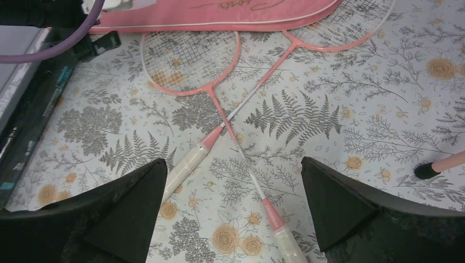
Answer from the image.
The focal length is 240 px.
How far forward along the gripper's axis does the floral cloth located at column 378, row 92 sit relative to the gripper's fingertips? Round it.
Estimated 22 cm.
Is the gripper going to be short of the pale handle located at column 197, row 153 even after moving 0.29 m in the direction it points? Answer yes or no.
No.
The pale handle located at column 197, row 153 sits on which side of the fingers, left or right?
My answer: left.
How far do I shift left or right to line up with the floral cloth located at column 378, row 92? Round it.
Roughly 24 cm to the right.
